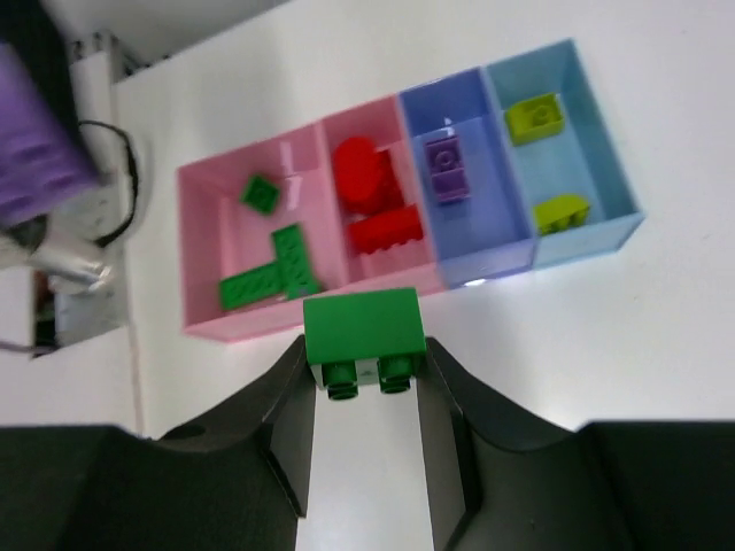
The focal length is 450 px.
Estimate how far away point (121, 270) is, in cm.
50.5
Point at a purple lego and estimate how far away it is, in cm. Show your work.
Pixel: (450, 186)
Endpoints: (439, 139), (453, 200)
Span in pixels = √((453 - 439)² + (200 - 139)²) = 63 px
Real span ≈ 5.5 cm
Distance from the camera = focal length × real span / span in pixels = 450 × 5.5 / 63 = 39.3 cm
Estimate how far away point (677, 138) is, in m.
0.39
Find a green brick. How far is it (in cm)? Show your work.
Pixel: (534, 119)
Endpoints: (529, 100), (540, 137)
Span in pixels = √((540 - 529)² + (137 - 100)²) = 39 px
Real span ≈ 3.6 cm
Distance from the camera = focal length × real span / span in pixels = 450 × 3.6 / 39 = 41.5 cm
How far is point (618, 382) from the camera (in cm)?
35.4
